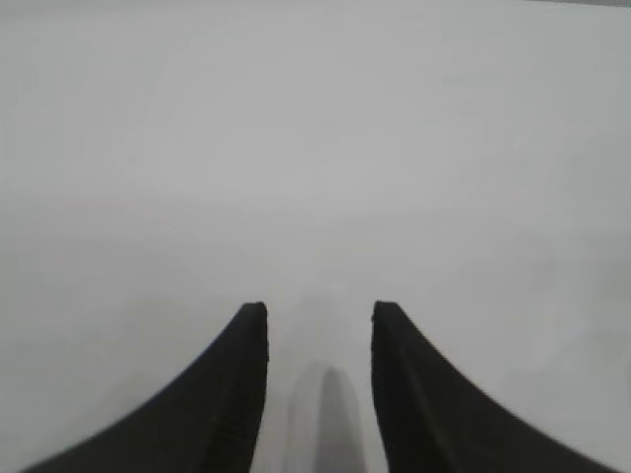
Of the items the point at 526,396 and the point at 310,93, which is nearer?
the point at 526,396

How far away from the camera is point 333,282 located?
18.6 cm

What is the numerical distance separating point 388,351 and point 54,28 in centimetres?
26.4

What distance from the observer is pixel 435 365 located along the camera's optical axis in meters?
0.091

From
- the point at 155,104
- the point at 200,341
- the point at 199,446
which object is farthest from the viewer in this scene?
the point at 155,104

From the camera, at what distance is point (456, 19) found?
337 mm

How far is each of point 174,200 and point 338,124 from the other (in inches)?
3.53

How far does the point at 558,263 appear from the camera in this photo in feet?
0.674

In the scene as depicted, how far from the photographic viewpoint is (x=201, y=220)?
0.649 ft

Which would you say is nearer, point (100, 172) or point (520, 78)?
point (100, 172)

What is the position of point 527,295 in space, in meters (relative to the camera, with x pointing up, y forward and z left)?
(-0.027, 0.193, -0.078)

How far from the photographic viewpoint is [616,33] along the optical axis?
1.153ft

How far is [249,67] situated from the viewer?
0.270 meters

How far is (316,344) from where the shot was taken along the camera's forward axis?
0.168 m

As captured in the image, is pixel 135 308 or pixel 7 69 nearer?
pixel 135 308

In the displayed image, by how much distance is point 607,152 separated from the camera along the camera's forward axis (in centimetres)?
25.9

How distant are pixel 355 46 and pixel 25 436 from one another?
24.7cm

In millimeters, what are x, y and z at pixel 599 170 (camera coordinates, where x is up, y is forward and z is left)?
(25, 248, -134)

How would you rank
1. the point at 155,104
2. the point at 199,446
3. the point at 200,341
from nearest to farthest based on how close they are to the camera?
1. the point at 199,446
2. the point at 200,341
3. the point at 155,104

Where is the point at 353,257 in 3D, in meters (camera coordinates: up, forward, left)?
(-0.013, 0.195, -0.012)

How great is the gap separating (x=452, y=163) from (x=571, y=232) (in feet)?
0.194

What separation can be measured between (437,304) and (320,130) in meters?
0.103

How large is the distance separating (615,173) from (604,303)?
8.4 cm
